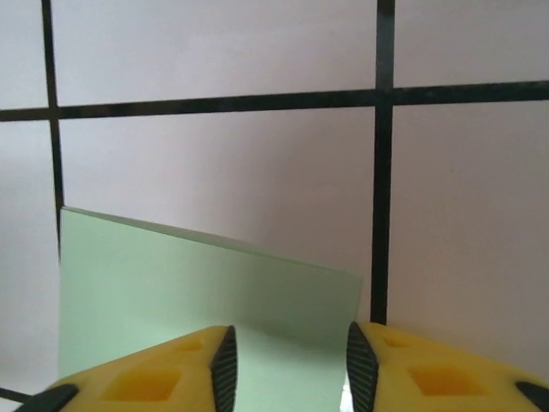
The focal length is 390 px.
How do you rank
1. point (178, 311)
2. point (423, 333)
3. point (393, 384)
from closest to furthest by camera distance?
point (393, 384), point (423, 333), point (178, 311)

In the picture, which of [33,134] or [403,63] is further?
[33,134]

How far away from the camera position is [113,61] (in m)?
0.111

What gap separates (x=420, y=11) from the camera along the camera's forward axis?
0.273 feet

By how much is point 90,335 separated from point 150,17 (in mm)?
100

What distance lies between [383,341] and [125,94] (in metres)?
0.094

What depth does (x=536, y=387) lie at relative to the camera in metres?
0.061

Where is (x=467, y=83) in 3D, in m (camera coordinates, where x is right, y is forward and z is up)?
(0.042, 0.082, 0.027)

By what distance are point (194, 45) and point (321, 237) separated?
0.198 ft

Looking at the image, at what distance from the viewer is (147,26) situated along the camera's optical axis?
10.6 cm

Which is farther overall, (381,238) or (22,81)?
(22,81)

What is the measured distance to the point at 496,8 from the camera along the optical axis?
78mm

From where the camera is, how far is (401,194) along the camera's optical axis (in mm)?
90

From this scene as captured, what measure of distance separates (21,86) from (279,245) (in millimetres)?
98

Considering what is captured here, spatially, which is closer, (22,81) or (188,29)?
(188,29)

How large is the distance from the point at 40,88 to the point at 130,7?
0.133ft

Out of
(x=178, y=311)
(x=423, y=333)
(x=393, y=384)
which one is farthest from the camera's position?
(x=178, y=311)

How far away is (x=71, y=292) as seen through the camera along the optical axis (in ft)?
0.421

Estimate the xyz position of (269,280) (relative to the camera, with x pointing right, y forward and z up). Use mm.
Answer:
(-1, 104, -20)

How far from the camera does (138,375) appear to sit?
7.2 centimetres

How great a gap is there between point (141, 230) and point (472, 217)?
0.089 m

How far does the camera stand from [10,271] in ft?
0.448

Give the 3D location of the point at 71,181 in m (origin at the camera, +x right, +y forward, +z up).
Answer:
(-0.064, 0.122, 0.008)
